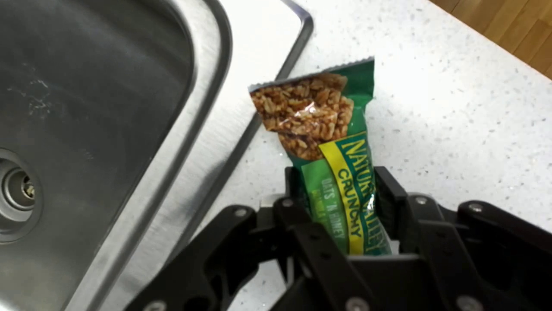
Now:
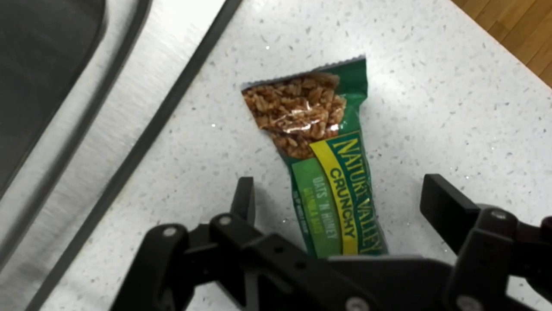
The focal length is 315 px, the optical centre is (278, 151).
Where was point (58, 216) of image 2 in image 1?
[160, 234]
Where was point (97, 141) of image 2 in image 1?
[190, 172]
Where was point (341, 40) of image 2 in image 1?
[386, 76]
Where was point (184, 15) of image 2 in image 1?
[255, 68]
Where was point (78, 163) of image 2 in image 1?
[176, 190]
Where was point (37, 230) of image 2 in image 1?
[145, 245]
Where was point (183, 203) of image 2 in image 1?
hidden
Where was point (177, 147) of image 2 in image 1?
[252, 173]
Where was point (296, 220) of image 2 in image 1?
hidden
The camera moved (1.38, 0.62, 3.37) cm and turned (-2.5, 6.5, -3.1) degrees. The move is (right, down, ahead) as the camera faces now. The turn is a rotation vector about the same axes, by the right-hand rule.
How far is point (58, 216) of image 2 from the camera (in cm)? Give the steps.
In image 1: (160, 234)
Lens distortion: small
Without the rotation = (160, 234) rotated by (2.5, -6.5, 3.1) degrees = (115, 216)
Disparity in x = 115 - 58 = 57 px
Pixels from centre = 115 - 278 = -163 px
Depth = (focal length * move right - pixels from centre * move ahead) / disparity = (315 * 1.38 - (-163) * 3.37) / 57 = (434.7 - (-549.31)) / 57 = 984.01 / 57 = 17.3 cm
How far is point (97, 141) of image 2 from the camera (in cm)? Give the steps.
In image 1: (190, 172)
Lens distortion: small
Without the rotation = (190, 172) rotated by (2.5, -6.5, 3.1) degrees = (150, 153)
Disparity in x = 150 - 97 = 53 px
Pixels from centre = 150 - 278 = -128 px
Depth = (focal length * move right - pixels from centre * move ahead) / disparity = (315 * 1.38 - (-128) * 3.37) / 53 = (434.7 - (-431.36)) / 53 = 866.06 / 53 = 16.3 cm
